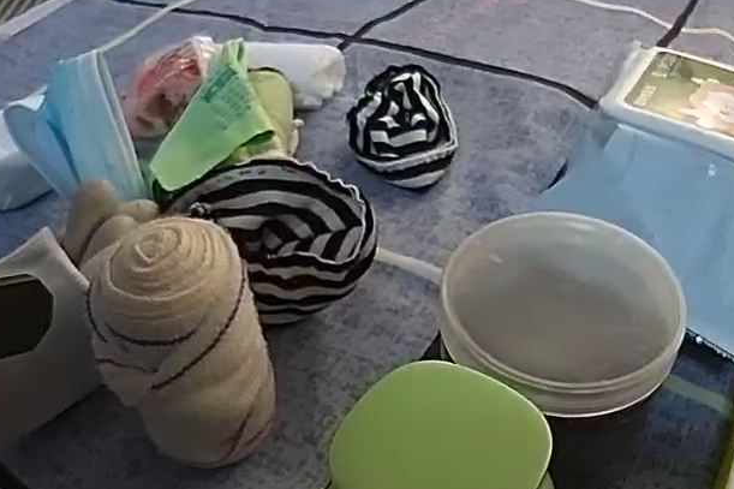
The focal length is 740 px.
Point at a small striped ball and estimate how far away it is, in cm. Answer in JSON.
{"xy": [403, 125], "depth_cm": 33.4}
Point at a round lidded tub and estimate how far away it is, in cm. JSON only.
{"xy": [562, 309], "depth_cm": 20.0}
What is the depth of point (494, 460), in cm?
16.5
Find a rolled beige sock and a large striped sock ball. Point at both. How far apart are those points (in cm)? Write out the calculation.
Rolled beige sock: at (184, 339), depth: about 18.7 cm
Large striped sock ball: at (292, 237), depth: about 25.7 cm
Offset in the image plane: about 4.1 cm
Depth offset = 25.7 - 18.7 = 7.0 cm
Distance = sqrt(offset in the image plane^2 + depth offset^2) = sqrt(4.1^2 + 7.0^2) = 8.1 cm
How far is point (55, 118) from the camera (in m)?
0.271
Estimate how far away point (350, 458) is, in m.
0.167
